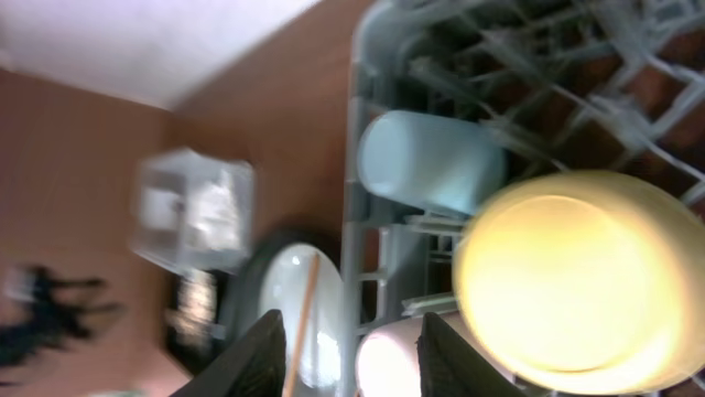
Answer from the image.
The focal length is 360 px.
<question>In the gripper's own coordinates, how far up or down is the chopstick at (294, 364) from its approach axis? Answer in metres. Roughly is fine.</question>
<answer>0.31 m down</answer>
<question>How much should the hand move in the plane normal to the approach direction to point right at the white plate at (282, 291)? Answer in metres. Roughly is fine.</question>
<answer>0.09 m left and 0.25 m down</answer>
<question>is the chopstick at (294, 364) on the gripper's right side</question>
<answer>nope</answer>
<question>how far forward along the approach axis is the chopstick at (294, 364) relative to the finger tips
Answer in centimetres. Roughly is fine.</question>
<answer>25 cm</answer>
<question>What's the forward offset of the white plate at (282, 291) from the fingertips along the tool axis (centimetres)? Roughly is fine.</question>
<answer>32 cm</answer>
